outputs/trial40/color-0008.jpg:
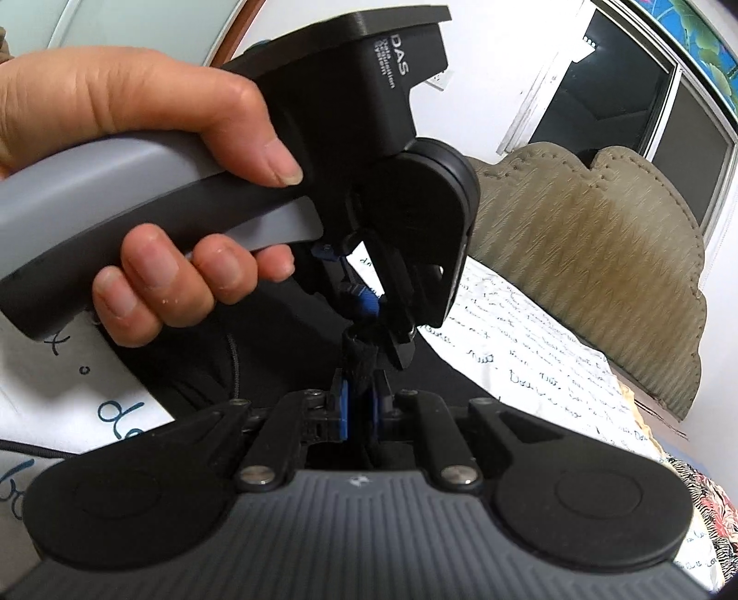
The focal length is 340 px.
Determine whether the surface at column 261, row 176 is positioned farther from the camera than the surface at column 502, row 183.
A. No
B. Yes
A
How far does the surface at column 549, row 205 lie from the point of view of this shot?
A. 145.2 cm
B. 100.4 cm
B
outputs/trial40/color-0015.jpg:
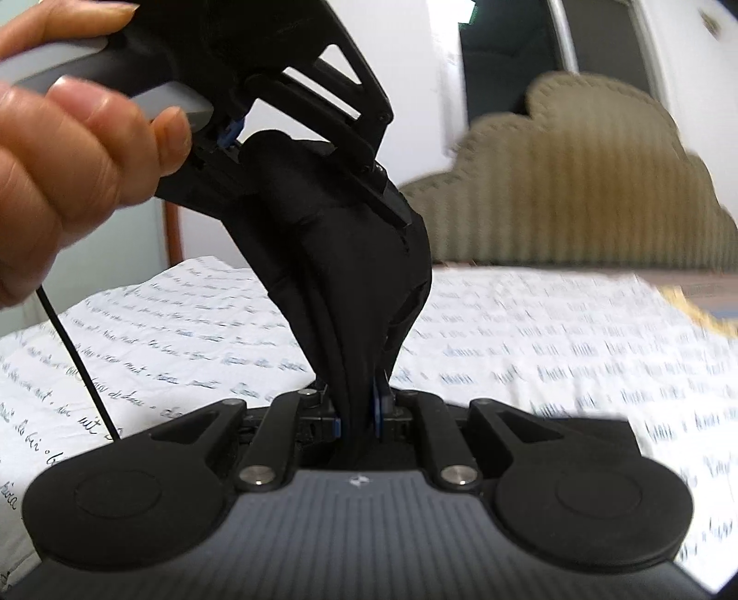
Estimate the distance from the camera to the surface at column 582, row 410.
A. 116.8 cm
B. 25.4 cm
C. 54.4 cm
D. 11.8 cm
B
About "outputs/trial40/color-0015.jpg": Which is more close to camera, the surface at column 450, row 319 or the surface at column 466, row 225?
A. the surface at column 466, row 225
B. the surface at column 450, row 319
B
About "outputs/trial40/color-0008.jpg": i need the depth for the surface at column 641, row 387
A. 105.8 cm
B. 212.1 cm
A
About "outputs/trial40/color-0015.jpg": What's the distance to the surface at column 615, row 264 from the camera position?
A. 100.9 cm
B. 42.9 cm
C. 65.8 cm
A
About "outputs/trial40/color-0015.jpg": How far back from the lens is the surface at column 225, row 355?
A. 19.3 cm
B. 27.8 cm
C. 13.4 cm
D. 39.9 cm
D
